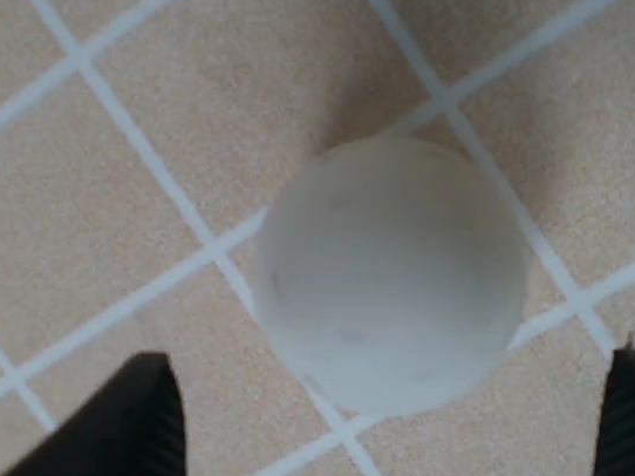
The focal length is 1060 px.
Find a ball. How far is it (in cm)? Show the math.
Position in the image: (389, 285)
Edges: (299, 173), (479, 380)
Apparent size = √((479 - 299)² + (380 - 173)²) = 274 px
Real size ≈ 3.7 cm
Depth = focal length × real size / apparent size = 1060 × 3.7 / 274 = 14.3 cm
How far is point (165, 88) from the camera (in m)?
0.17
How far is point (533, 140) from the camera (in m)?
0.16
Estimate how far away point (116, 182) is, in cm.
18.0
